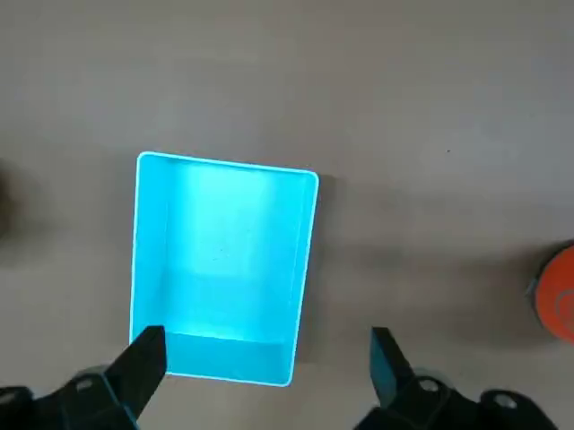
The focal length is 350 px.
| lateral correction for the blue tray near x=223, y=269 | Left. |
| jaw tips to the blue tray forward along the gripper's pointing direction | 42 centimeters. |
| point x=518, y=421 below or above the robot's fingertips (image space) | Below. |
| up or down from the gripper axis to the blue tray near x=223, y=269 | Down. |
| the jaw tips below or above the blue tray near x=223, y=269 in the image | Below. |
